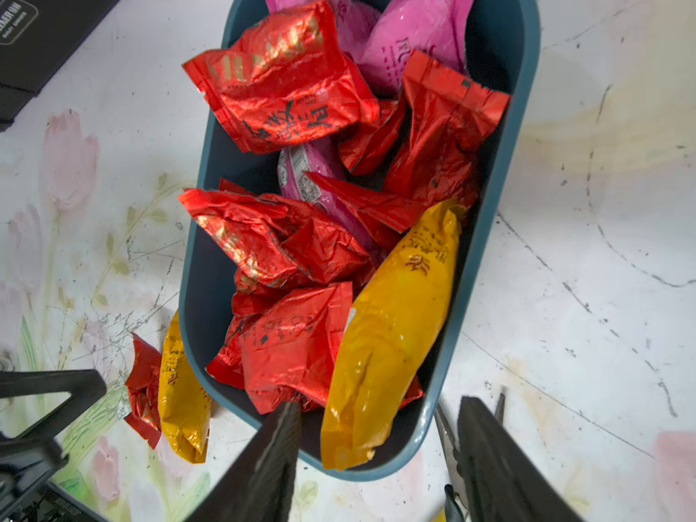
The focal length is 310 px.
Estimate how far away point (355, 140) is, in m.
0.175
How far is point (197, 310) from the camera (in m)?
0.198
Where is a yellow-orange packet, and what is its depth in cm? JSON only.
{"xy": [388, 334], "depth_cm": 11.4}
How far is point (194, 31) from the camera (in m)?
0.277
